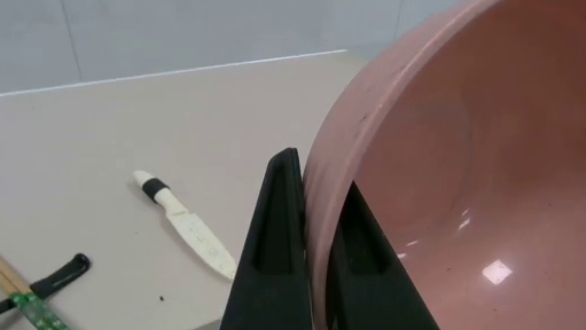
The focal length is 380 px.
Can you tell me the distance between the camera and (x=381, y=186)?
0.484ft

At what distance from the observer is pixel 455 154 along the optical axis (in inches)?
6.15

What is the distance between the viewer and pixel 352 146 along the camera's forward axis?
8.0cm

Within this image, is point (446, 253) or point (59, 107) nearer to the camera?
point (446, 253)

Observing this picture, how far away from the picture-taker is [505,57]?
0.437 feet

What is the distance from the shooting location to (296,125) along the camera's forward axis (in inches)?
25.12

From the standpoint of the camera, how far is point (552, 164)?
6.10 inches

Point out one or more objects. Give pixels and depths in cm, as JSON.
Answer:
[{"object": "white knife", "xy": [187, 224], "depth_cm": 38.4}]

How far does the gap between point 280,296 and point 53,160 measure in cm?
53.5

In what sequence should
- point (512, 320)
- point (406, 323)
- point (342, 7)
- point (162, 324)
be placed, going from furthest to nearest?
point (342, 7) → point (162, 324) → point (512, 320) → point (406, 323)

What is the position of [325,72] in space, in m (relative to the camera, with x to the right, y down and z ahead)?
(0.072, -0.208, 0.864)

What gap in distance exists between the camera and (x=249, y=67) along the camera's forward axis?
0.837m

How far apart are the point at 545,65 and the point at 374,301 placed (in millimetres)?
115

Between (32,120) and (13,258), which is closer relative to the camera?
(13,258)

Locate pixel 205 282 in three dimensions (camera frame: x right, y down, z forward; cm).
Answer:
(-7.8, 10.5, 32.8)

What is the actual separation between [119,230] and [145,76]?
17.78 inches

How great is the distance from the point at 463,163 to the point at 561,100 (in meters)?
0.040

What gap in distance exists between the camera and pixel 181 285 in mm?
323
